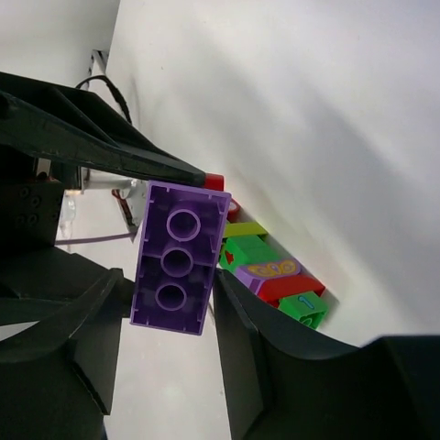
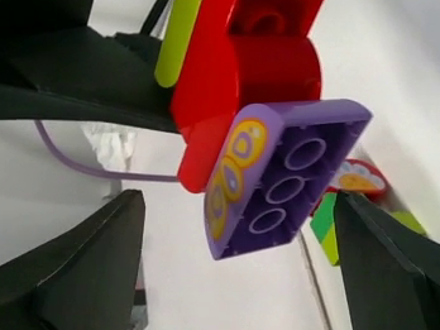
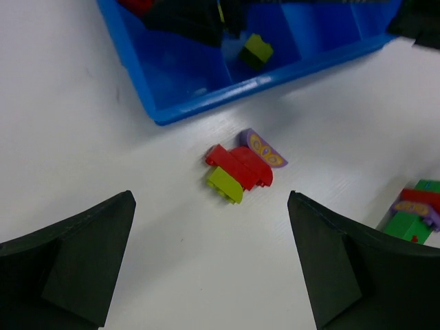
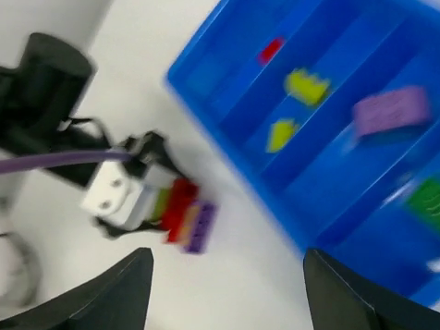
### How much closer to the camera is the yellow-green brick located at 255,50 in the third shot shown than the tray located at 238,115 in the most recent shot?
8.0 cm

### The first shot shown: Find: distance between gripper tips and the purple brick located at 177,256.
0.9 cm

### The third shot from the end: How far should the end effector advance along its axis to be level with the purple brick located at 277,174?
0.6 cm

